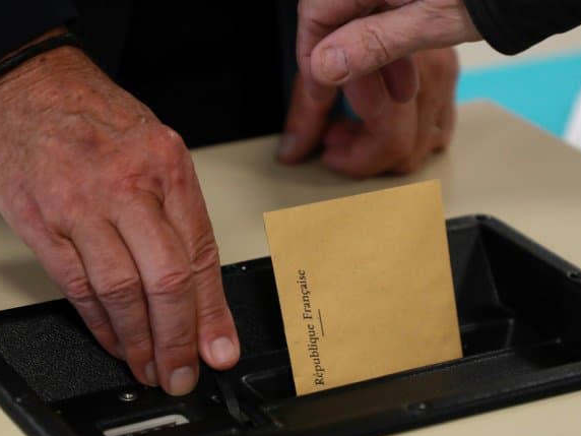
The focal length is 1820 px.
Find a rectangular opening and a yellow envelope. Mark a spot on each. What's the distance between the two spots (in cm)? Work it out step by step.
Rectangular opening: at (273, 425), depth ≈ 82.7 cm
Yellow envelope: at (365, 285), depth ≈ 87.9 cm
Gap in the image plane ≈ 7.6 cm
Depth gap = 87.9 - 82.7 = 5.2 cm
Distance = √(gap in the image plane² + depth gap²) = √(7.6² + 5.2²) = 9.2 cm
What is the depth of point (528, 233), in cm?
101.2
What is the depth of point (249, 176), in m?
1.106
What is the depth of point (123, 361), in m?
0.900
